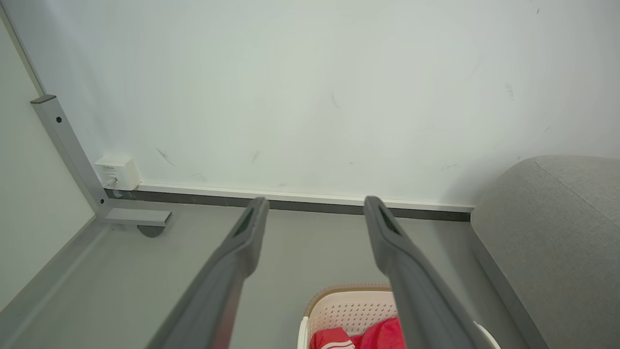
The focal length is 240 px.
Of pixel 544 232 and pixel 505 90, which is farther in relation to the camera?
pixel 505 90

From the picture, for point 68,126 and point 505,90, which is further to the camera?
point 505,90

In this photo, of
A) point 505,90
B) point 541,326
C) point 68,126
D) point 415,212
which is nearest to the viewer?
point 541,326

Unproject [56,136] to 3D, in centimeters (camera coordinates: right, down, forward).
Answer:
(-53.6, -10.3, 47.6)

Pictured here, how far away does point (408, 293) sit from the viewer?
66 mm

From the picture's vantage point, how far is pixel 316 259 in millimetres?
654

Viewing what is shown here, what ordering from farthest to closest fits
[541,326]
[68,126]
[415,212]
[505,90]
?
[415,212] > [505,90] > [68,126] > [541,326]

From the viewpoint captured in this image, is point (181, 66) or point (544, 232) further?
point (181, 66)

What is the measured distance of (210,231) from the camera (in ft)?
2.313

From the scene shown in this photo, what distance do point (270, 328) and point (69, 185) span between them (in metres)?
0.566

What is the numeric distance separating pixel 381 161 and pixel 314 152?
200mm

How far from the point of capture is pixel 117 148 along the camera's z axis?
0.678 metres

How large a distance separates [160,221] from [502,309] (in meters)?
0.902

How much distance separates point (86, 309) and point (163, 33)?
0.637m

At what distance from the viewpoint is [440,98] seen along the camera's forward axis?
0.581 m

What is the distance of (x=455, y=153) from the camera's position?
669 mm

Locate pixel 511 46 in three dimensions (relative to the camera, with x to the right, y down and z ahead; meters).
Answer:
(0.451, -0.310, 0.506)

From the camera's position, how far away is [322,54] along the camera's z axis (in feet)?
1.737

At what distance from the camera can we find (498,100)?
0.577 meters

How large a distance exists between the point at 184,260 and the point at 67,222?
277 millimetres

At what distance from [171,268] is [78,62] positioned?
553 mm

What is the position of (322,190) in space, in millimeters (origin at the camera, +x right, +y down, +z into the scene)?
(40, 19, 756)

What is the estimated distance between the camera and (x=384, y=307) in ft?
1.504
